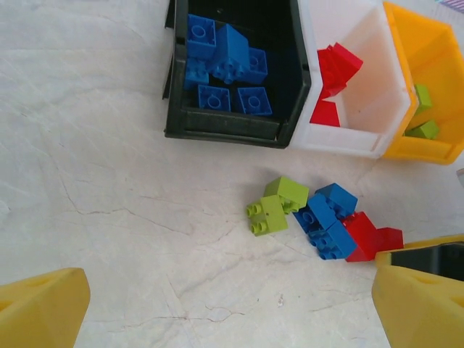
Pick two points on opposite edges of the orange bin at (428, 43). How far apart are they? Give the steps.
Physical size ~ 18.1 cm
Edges: (423, 161), (424, 17)
Size in pixels = sqrt((424 - 423)**2 + (161 - 17)**2) = 144 px
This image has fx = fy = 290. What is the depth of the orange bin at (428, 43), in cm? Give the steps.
Depth = focal length * physical size / size in pixels = 290 * 18.1 / 144 = 36.5 cm
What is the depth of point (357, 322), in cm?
28.1
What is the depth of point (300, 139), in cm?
27.8
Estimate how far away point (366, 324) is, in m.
0.283
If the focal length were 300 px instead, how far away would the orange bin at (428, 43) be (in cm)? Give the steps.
Depth = focal length * physical size / size in pixels = 300 * 18.1 / 144 = 37.7 cm
